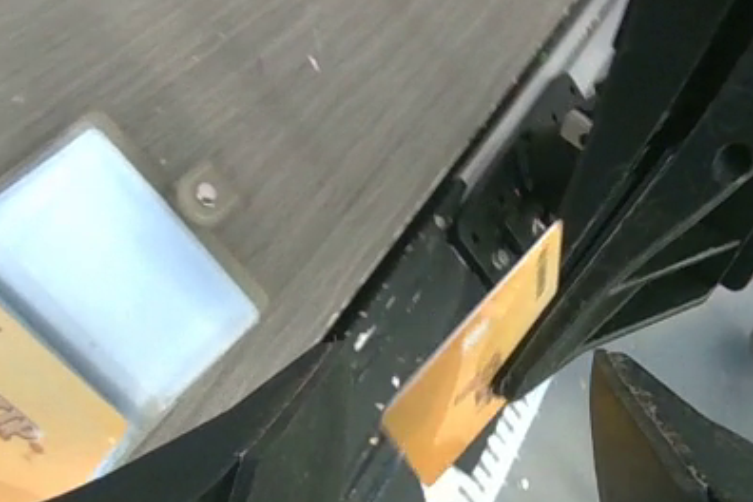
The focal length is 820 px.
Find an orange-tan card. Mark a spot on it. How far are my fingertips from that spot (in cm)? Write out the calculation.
Where the fingertips would meet: at (463, 358), depth ≈ 14.9 cm
Orange-tan card: at (444, 407), depth ≈ 18.2 cm
Ahead = object depth − fingertip depth = 18.2 − 14.9 = 3.3 cm
Right of the fingertips ≈ -0.5 cm
Down from the fingertips ≈ 1.5 cm
Total distance = √(ahead² + right² + down²) = √(3.3² + (-0.5)² + 1.5²) = 3.7 cm
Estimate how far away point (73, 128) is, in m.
0.31
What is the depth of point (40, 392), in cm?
27.9
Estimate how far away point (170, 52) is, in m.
0.36
